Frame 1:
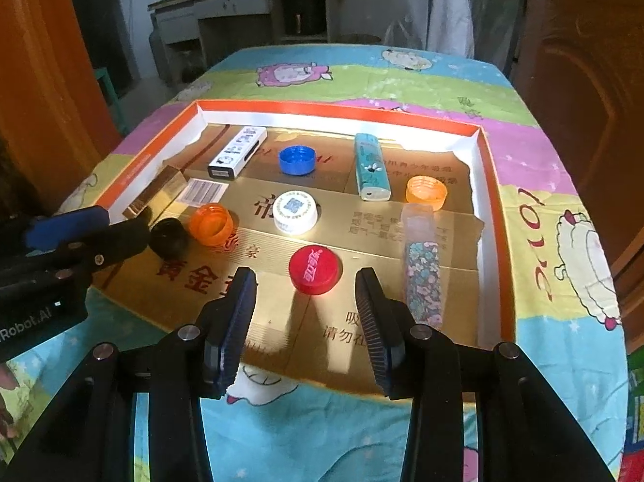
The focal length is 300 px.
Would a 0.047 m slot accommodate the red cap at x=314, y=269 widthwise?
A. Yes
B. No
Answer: A
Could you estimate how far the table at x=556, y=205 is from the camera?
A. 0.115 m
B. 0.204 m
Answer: B
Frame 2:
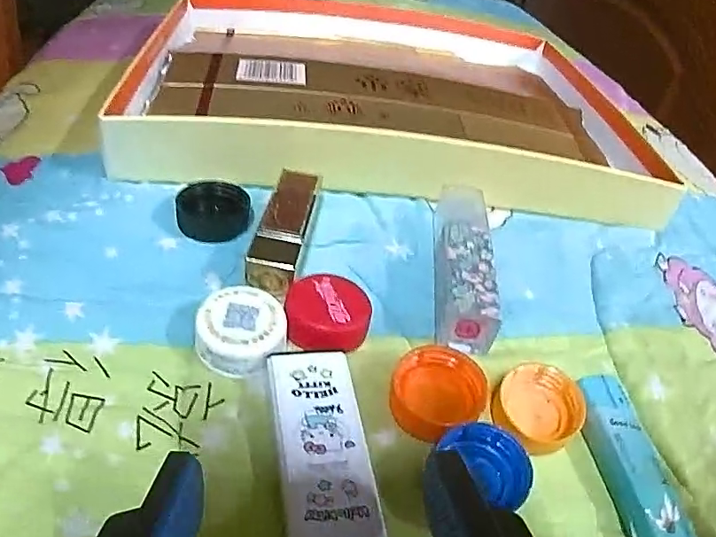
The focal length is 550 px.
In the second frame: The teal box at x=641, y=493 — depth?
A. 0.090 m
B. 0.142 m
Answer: B
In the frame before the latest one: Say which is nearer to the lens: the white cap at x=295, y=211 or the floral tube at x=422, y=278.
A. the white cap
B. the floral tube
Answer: B
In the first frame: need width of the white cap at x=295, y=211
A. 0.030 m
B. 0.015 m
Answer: A
